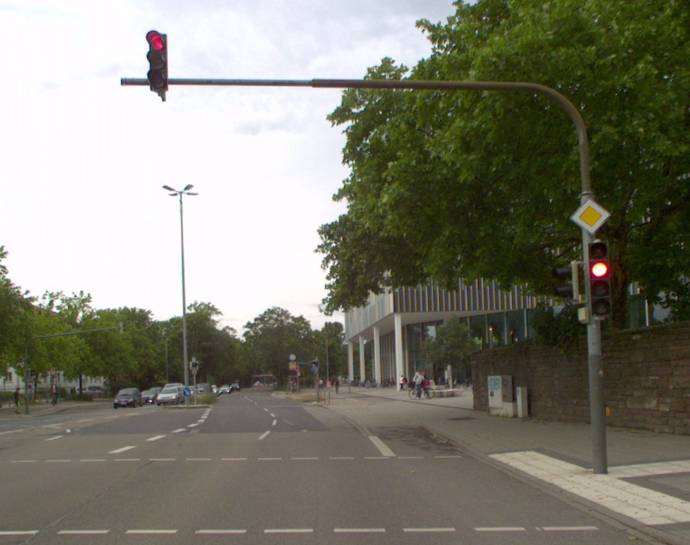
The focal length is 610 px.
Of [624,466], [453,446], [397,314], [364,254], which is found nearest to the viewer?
[624,466]

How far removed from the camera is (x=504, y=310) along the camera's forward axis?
66.8m

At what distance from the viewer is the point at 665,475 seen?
830 centimetres

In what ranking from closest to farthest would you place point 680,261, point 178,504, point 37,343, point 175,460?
point 178,504
point 175,460
point 680,261
point 37,343

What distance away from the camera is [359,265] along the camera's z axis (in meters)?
18.4

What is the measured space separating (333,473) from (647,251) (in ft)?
36.2

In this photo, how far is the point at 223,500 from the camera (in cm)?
731

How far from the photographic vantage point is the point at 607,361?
49.6ft

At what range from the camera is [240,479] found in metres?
8.95

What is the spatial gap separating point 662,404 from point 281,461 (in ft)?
27.3

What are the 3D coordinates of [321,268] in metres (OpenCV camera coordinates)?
(-0.82, -0.11, 19.90)

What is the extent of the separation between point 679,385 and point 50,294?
55970 mm

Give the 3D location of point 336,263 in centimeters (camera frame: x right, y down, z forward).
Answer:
(-31, -25, 1936)

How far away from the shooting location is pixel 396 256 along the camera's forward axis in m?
19.3

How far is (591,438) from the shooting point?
12735mm

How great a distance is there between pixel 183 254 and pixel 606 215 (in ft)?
112

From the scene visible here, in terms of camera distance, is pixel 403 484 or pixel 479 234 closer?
pixel 403 484

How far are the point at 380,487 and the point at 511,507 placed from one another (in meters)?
2.04

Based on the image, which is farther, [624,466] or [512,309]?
[512,309]

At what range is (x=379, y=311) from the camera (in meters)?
71.2

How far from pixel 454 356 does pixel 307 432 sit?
31.0 meters

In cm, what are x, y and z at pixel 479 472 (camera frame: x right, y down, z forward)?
(212, 314, 940)
